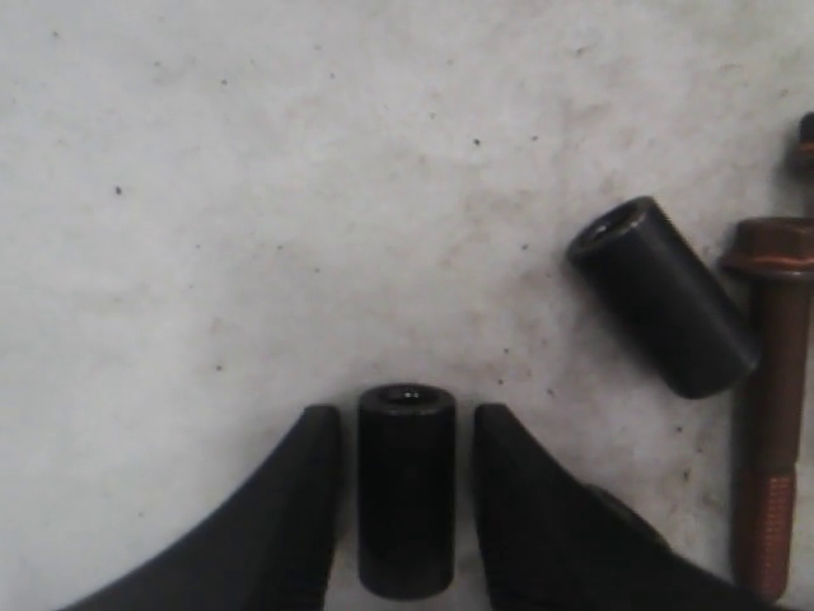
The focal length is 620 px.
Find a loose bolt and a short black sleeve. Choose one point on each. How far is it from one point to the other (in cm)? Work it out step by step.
Loose bolt: at (766, 407), depth ~ 11.4 cm
Short black sleeve: at (407, 511), depth ~ 10.4 cm
Offset in the image plane ~ 6.7 cm
Depth offset = 11.4 - 10.4 = 1.0 cm
Total distance = sqrt(offset in the image plane**2 + depth offset**2) = sqrt(6.7**2 + 1.0**2) = 6.8 cm
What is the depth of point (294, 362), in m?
0.120
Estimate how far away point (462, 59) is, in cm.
11.5
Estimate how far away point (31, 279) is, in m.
0.117
